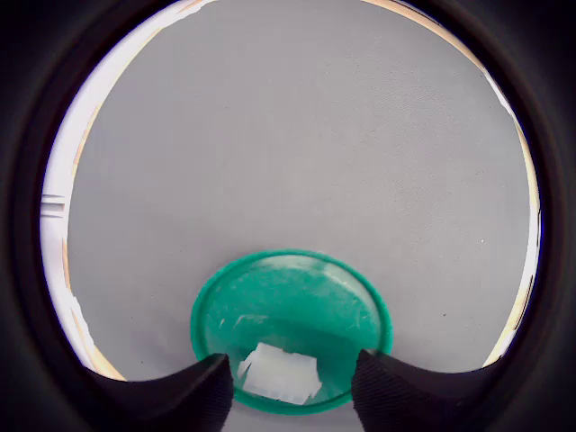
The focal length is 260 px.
> I'd like the distance from the camera to pixel (456,111). I need it in centimetres.
About 8.7 centimeters from the camera.
> Estimate the camera's range to pixel (212,309). I need it in centimetres.
9.3 centimeters from the camera.
> Camera distance of pixel (379,274) in centimetres?
I'd estimate 9.1 centimeters.
> How far away does pixel (114,159) sit from the point where this was shot in centimetres?
11.0 centimeters, roughly.
> How far is pixel (212,309) to pixel (254,119) in centimetres?
I'd say 8.0 centimeters.
> Give me the range from the camera to pixel (254,119). I need it in centimetres.
Pixel (254,119) sits about 9.9 centimeters away.
